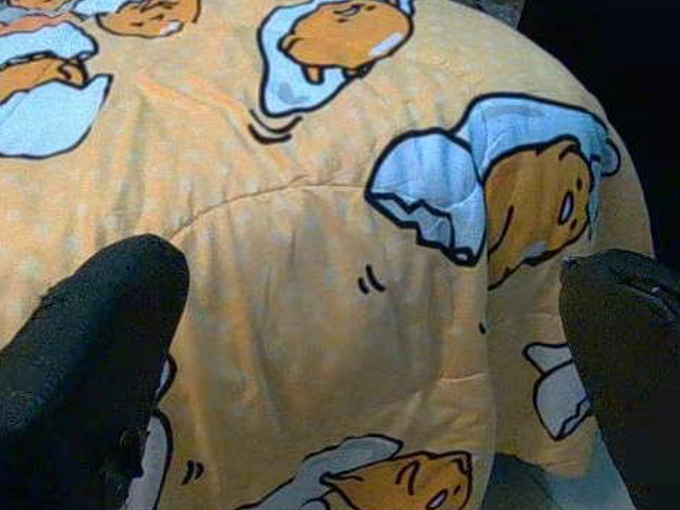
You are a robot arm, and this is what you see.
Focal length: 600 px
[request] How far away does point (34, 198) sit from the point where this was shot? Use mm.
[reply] 404
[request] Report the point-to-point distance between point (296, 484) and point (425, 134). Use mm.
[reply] 321
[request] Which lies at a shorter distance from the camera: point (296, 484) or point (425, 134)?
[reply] point (425, 134)
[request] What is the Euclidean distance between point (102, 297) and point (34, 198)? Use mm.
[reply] 378
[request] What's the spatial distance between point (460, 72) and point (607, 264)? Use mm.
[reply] 441
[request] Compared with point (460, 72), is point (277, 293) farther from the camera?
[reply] no
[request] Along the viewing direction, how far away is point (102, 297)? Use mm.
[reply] 75
